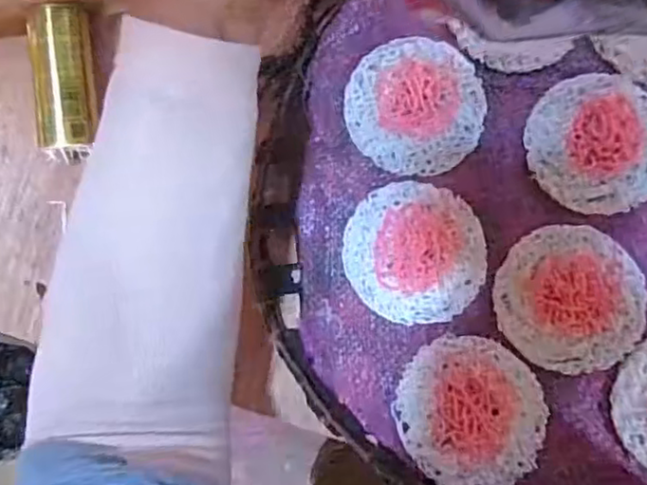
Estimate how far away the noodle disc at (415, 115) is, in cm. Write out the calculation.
Edges: (343, 106), (487, 106)
Actual span ≈ 8.5 cm
Apparent span = 487 - 343 = 144 px
Focal length ≈ 640 px
Depth = focal length · actual span / apparent span = 640 · 8.5 / 144 = 37.8 cm
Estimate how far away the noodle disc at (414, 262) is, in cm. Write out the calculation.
Edges: (341, 253), (487, 253)
Actual span ≈ 8.4 cm
Apparent span = 487 - 341 = 146 px
Depth = focal length · actual span / apparent span = 640 · 8.4 / 146 = 36.8 cm
